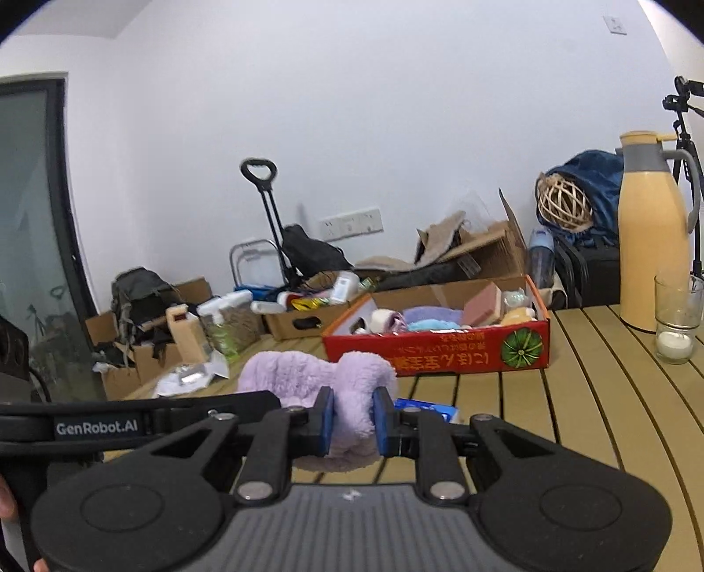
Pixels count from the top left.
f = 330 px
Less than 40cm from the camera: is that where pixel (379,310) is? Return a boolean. False
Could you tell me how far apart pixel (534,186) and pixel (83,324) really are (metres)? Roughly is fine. Around 2.30m
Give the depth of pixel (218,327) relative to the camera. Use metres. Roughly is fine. Around 0.70m
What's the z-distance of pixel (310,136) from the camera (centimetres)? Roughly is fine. Around 115cm
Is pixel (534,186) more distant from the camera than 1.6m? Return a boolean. False
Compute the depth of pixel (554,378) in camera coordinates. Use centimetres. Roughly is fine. Around 35cm
